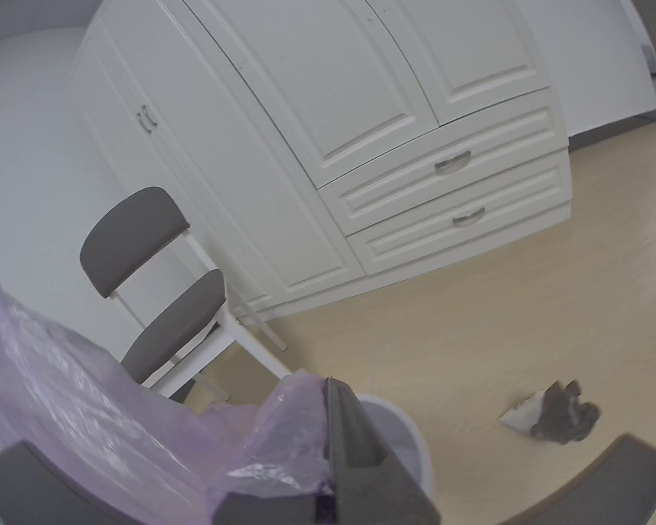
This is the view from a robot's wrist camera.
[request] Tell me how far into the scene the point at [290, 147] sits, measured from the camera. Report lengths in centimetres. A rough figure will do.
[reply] 61
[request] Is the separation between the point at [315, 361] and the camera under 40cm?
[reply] Nope
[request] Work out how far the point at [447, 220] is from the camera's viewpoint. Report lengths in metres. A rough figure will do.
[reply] 0.64
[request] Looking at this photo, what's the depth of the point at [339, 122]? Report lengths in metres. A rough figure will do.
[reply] 0.55
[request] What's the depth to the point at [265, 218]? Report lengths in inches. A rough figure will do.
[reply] 30
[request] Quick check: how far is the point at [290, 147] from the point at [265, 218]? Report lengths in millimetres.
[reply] 265
